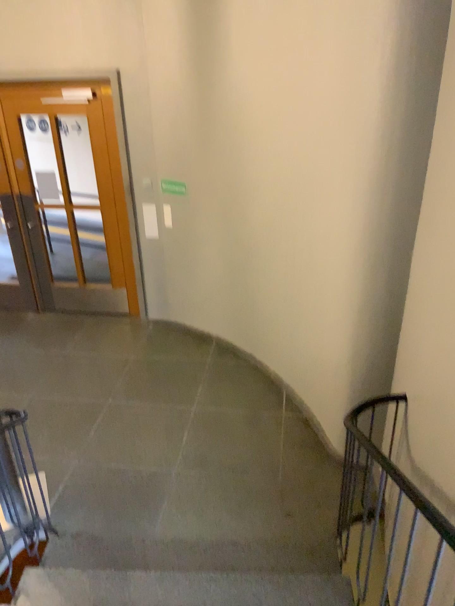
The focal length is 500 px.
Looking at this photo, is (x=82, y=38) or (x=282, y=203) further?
(x=82, y=38)

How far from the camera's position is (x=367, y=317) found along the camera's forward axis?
2.99 m

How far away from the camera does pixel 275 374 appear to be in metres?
4.41

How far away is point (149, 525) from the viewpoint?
311 cm

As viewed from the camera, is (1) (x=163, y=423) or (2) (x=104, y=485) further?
(1) (x=163, y=423)

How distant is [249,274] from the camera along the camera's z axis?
14.2 feet

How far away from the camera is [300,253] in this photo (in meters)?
3.58

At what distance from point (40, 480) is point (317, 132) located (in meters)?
2.68

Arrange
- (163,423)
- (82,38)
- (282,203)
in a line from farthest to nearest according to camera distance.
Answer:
(82,38)
(163,423)
(282,203)

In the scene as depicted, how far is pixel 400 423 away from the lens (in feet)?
8.66

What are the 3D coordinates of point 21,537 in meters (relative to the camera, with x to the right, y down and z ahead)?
(-1.13, 1.33, 2.77)

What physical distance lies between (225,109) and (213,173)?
54cm

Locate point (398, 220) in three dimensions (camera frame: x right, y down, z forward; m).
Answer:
(0.92, -0.41, 2.69)

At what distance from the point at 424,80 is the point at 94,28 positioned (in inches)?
117

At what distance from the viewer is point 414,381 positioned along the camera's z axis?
2.55 meters

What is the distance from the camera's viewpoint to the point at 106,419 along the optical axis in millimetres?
4020

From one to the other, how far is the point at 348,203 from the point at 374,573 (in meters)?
1.92

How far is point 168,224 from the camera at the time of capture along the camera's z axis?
4809mm

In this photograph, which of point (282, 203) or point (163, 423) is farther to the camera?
point (163, 423)

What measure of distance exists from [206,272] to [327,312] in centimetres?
165

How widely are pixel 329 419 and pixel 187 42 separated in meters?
3.08

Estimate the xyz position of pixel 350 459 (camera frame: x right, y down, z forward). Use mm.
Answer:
(649, 851, 2629)

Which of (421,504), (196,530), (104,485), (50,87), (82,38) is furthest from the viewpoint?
(50,87)
